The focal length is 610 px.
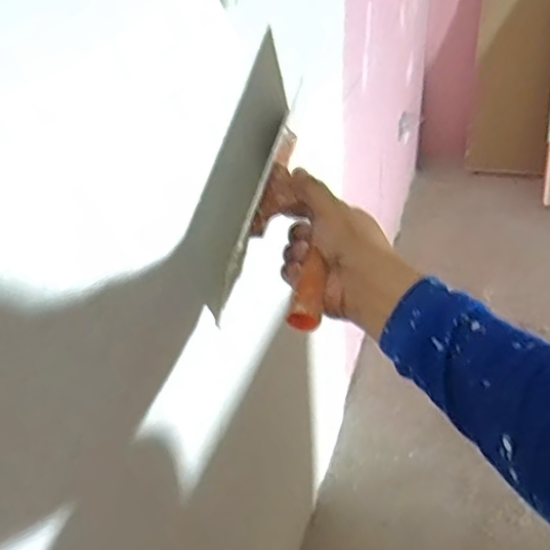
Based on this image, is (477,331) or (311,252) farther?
(311,252)

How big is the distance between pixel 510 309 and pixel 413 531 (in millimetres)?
857

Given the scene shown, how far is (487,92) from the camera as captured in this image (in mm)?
1808

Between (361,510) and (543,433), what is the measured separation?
2.138ft

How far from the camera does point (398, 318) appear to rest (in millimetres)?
417

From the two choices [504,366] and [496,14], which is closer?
[504,366]

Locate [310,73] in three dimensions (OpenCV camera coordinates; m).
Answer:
(0.050, -0.284, 0.851)

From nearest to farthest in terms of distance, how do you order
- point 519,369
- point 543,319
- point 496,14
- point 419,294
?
point 519,369 < point 419,294 < point 543,319 < point 496,14

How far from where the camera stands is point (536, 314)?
1.561 meters

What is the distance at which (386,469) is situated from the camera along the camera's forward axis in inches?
38.57

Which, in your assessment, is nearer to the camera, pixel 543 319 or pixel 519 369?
pixel 519 369

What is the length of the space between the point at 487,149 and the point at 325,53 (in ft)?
3.863

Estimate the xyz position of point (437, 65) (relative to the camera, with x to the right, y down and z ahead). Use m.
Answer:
(0.504, -0.650, 1.881)

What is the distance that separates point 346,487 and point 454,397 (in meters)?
0.652

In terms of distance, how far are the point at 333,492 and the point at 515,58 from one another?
1.342 m

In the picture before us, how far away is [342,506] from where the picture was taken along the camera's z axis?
3.111ft

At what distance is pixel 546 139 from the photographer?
5.680ft

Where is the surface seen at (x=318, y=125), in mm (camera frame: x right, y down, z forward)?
(62, -216, 876)

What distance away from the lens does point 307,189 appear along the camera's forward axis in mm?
483

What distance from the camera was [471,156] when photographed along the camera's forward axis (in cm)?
189.0

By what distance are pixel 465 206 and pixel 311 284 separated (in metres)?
1.331

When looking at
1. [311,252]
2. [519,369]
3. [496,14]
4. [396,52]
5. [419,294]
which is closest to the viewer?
[519,369]

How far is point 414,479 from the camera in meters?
0.932
